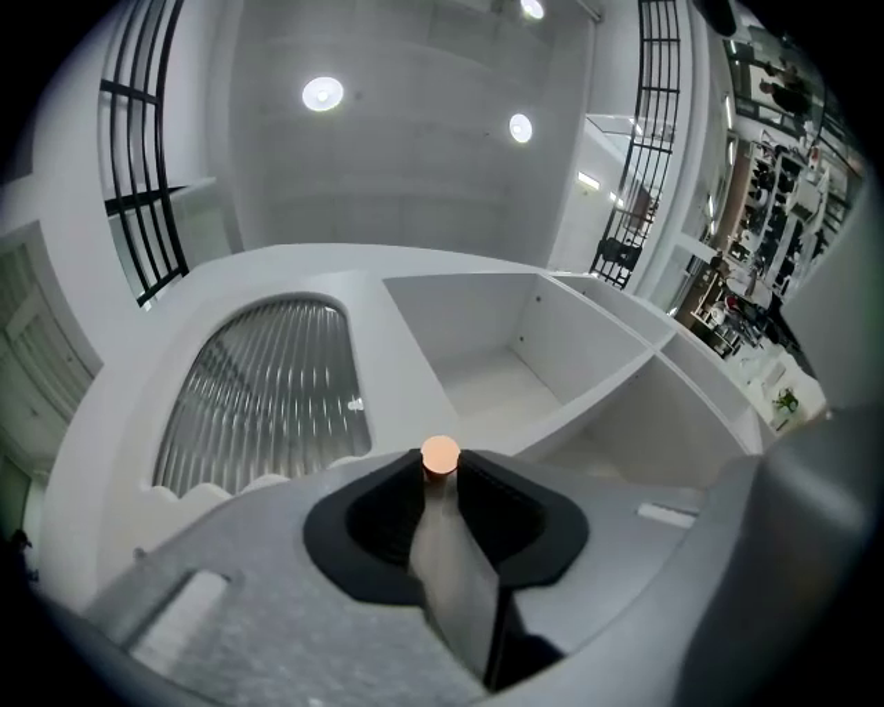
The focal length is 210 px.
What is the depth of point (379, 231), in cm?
392.1
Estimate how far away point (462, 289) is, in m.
0.435
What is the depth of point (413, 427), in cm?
11.6
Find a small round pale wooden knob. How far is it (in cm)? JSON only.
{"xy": [439, 452], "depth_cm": 9.2}
